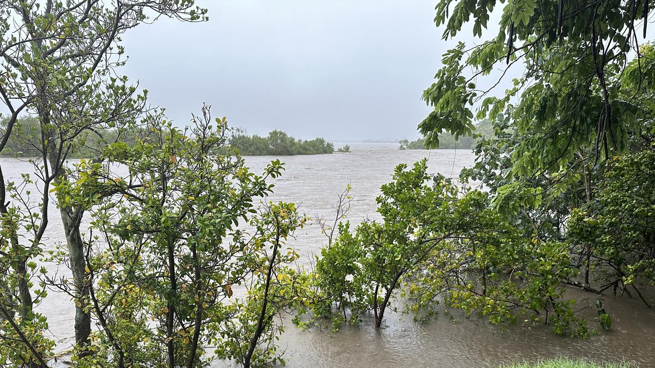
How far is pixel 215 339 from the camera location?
3.27 metres

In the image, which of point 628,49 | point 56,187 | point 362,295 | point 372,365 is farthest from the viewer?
point 362,295

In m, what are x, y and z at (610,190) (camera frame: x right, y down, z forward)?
(2.69, 0.07, 3.71)

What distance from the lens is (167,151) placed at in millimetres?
2398

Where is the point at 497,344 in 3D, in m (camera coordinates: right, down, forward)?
(1.61, 1.52, 3.69)

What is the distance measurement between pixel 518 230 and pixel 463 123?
145 centimetres

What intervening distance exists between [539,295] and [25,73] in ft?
14.3

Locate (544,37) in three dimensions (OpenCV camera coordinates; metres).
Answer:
(1.84, -1.24, 3.31)

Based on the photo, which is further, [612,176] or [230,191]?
[612,176]

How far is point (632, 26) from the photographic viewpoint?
250 cm

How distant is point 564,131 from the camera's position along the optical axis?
322 centimetres

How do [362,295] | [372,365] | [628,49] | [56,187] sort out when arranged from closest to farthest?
[56,187] < [628,49] < [372,365] < [362,295]

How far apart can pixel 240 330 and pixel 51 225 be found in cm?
714

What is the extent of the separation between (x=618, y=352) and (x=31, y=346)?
14.8 ft

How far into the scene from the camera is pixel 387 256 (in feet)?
12.2

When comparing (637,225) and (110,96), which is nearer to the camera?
(110,96)

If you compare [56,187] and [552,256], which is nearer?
[56,187]

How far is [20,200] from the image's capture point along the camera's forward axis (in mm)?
2928

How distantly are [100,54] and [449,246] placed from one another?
4117mm

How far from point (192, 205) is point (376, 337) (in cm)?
254

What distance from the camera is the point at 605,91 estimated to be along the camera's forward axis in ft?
8.15

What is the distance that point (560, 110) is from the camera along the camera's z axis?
3230 millimetres

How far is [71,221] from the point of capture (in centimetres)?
323
